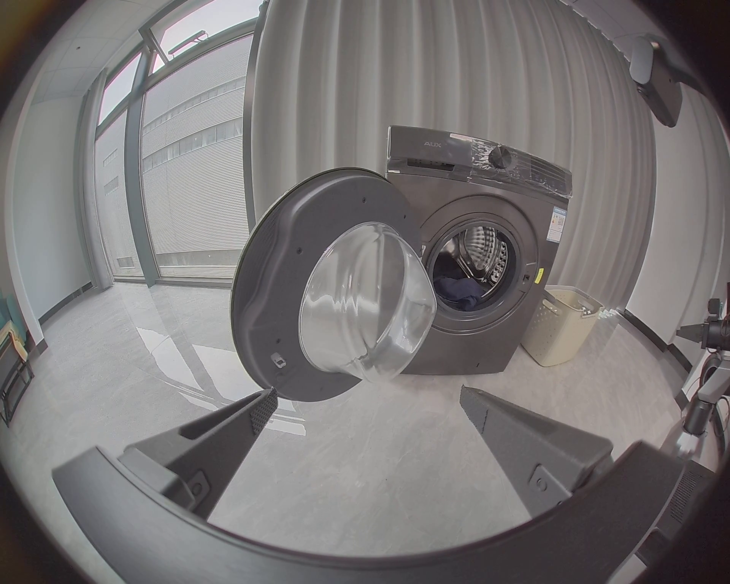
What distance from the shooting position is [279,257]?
209 millimetres

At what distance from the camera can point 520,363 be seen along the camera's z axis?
77.9 centimetres

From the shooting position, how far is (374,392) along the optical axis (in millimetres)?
681

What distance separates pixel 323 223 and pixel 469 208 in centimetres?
42.6

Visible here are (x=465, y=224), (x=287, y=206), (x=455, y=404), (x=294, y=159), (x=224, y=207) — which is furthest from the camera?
(x=224, y=207)

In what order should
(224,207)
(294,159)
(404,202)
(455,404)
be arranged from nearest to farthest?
(404,202) < (455,404) < (294,159) < (224,207)

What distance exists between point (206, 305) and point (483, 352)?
164.8 centimetres

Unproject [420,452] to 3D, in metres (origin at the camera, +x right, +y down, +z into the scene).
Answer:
(0.169, 0.487, 0.478)

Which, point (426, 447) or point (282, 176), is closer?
point (426, 447)

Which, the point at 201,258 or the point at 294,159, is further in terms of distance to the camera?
the point at 201,258

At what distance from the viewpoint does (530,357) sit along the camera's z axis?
808 millimetres

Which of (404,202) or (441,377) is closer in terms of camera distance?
(404,202)

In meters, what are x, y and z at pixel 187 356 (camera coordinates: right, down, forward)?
(-0.867, 0.318, 0.733)

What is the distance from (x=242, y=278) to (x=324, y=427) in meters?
0.570

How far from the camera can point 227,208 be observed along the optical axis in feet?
3.770

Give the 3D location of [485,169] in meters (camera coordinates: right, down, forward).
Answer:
(0.305, -0.307, 0.398)

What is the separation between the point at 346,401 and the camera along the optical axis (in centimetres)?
64.3

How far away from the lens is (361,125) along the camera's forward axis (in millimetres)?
786

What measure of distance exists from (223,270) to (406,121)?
1660 mm

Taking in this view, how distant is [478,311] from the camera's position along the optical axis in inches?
23.75

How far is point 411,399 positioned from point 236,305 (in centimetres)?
67.4

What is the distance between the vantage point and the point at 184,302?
1168mm

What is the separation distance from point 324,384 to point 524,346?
1.076 metres
